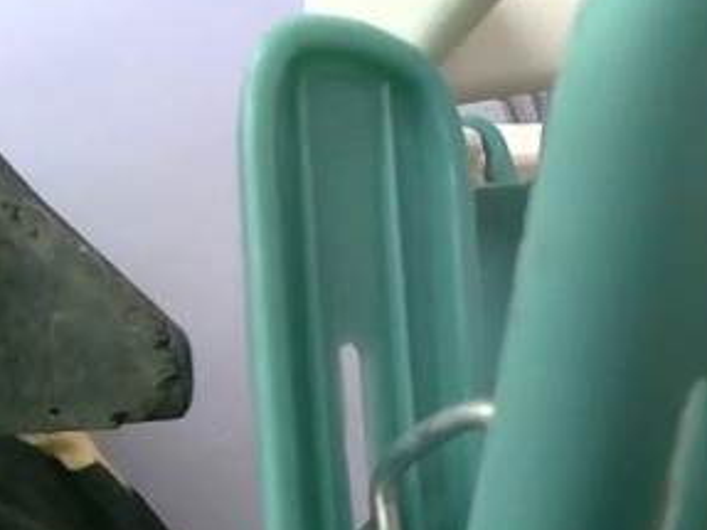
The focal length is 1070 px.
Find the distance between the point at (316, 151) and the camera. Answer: about 3.0 inches
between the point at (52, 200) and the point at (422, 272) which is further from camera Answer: the point at (52, 200)
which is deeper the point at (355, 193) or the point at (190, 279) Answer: the point at (190, 279)
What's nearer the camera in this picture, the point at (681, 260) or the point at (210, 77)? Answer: the point at (681, 260)
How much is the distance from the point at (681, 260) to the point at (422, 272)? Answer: about 1.4 inches
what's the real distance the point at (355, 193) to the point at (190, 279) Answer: about 25.0 inches
